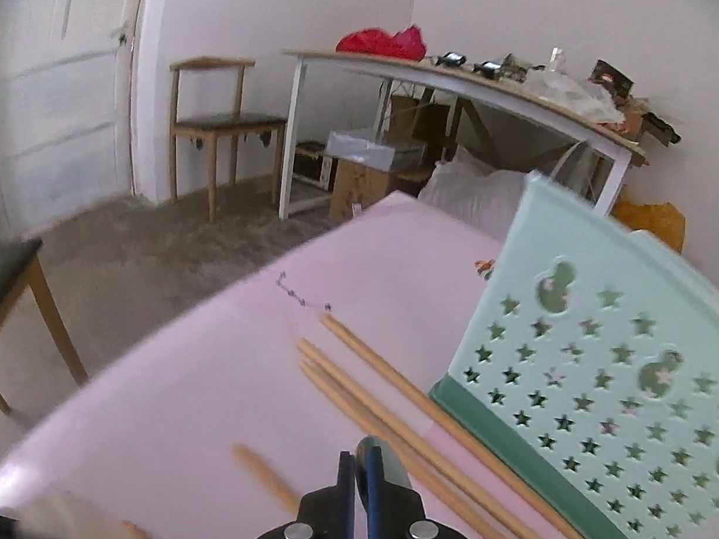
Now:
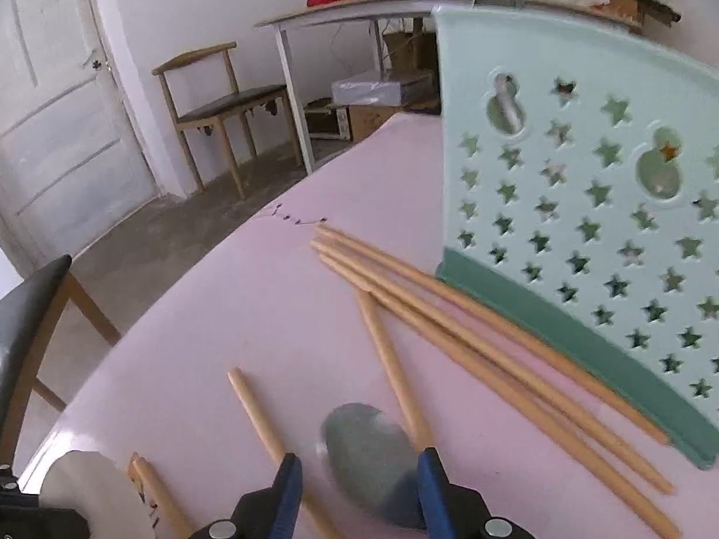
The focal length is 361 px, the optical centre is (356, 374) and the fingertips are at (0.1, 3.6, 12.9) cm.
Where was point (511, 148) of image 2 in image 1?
[544, 322]
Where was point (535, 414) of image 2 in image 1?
[494, 537]
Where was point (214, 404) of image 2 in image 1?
[212, 483]
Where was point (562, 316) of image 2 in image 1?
[536, 456]
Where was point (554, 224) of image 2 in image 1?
[555, 390]
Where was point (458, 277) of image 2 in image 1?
[453, 404]
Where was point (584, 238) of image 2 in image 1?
[576, 407]
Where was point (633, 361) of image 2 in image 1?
[585, 499]
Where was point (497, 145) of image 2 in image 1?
[533, 315]
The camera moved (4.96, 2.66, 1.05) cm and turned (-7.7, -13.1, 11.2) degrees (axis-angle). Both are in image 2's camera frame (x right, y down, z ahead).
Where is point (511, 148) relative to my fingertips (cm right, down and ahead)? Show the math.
Match in image 1: (544, 322)
Lens distortion: large, but it mostly cancels out here
Corrected for the turn = (544, 322) rotated by (7.7, 13.1, -11.2) degrees = (653, 205)
Disparity in x = 653 - 511 = 142 px
Pixels from centre = 653 - 356 = 297 px
Depth = (focal length * move right - pixels from centre * move ahead) / disparity = (361 * 4.96 - 297 * 1.05) / 142 = (1790.56 - 311.85) / 142 = 1478.71 / 142 = 10.4 cm
Right of the camera ~ 5.6 cm
Down from the camera ~ -8.3 cm
Offset = (right, down, depth) - fingertips = (5.6, -8.3, 10.4) - (0.1, 3.6, 12.9) = (5.5, -11.9, -2.5) cm
If I closed now, would that point be between the fingertips? no
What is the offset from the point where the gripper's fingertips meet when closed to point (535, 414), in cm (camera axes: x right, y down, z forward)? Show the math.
Match in image 1: (494, 537)
Lens distortion: too large to triangulate
Depth by eye ~ 13.9 cm
Right of the camera ~ 7.6 cm
Down from the camera ~ 1.7 cm
Offset = (right, down, depth) - fingertips = (7.6, 1.7, 13.9) - (0.1, 3.6, 12.9) = (7.5, -1.9, 1.0) cm
If I closed now, would that point be between the fingertips? no
